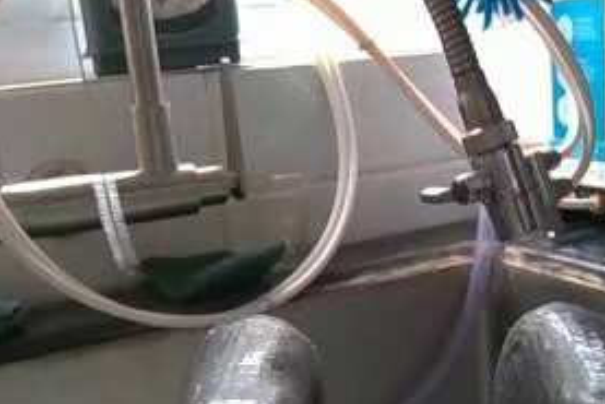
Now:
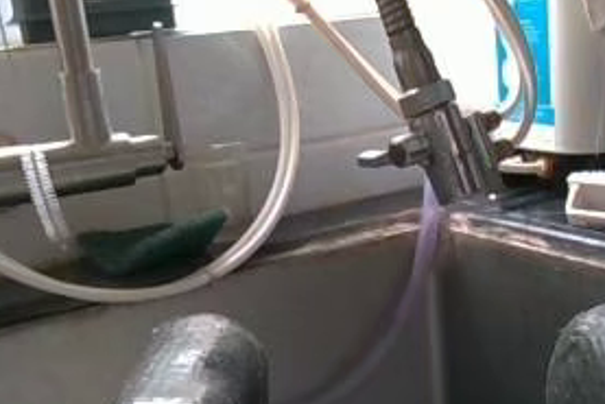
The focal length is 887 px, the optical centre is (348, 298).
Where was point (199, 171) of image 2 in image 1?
[260, 202]
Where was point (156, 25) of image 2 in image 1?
[223, 60]
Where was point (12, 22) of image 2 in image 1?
[86, 55]
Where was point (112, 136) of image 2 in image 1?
[179, 166]
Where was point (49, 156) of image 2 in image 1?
[119, 184]
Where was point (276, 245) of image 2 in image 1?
[332, 275]
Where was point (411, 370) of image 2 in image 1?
[461, 400]
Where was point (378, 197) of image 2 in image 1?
[432, 229]
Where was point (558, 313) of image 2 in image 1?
out of view
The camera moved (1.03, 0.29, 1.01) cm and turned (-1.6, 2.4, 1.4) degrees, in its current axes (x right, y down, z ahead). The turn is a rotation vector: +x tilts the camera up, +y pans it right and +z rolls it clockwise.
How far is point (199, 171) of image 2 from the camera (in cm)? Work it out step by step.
Match in image 1: (260, 202)
Lens distortion: small
Corrected for the turn = (260, 202) rotated by (1.6, -2.4, -1.4) degrees = (219, 179)
Parallax in x = 219 − 199 = 20 px
Pixels from centre = 219 − 348 = -129 px
Depth = (focal length × move right − pixels from centre × move ahead) / parallax = (887 × 1.03 − (-129) × 1.01) / 20 = (913.61 − (-130.29)) / 20 = 1043.9 / 20 = 52.2 cm
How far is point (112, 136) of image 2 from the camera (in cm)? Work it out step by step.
Match in image 1: (179, 166)
Lens distortion: small
Corrected for the turn = (179, 166) rotated by (1.6, -2.4, -1.4) degrees = (136, 144)
Parallax in x = 136 − 112 = 24 px
Pixels from centre = 136 − 348 = -212 px
Depth = (focal length × move right − pixels from centre × move ahead) / parallax = (887 × 1.03 − (-212) × 1.01) / 24 = (913.61 − (-214.12)) / 24 = 1127.73 / 24 = 47.0 cm
